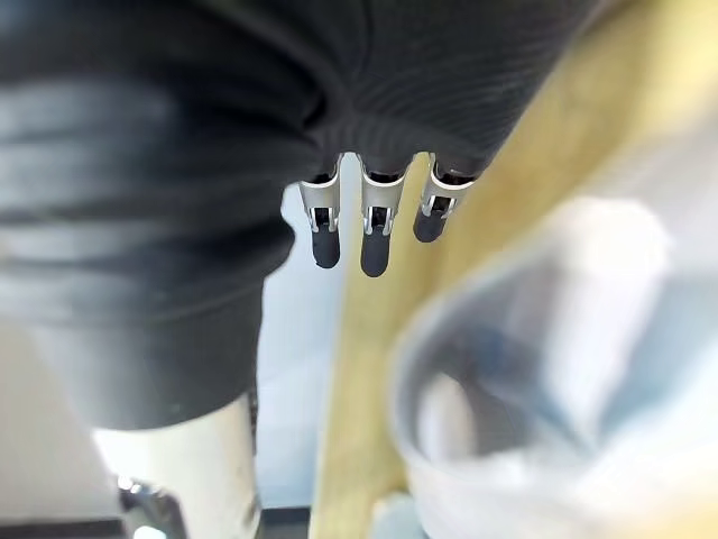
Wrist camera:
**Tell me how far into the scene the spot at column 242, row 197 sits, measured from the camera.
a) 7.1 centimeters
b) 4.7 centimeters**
b

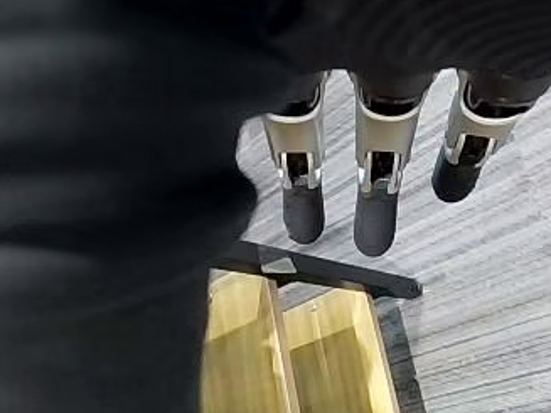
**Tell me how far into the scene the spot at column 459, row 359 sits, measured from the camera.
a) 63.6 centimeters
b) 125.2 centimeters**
a

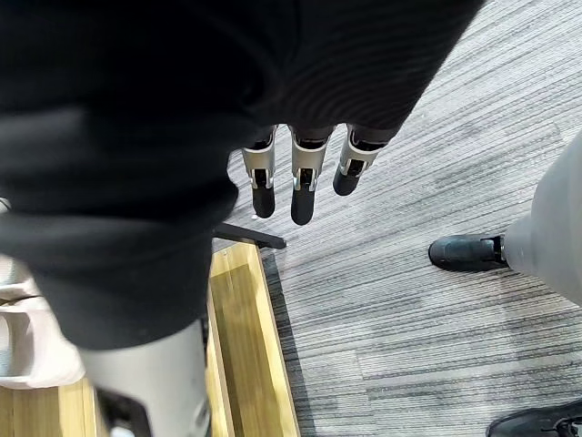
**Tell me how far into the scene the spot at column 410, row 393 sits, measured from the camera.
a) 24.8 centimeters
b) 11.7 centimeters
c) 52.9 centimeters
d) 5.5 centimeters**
c

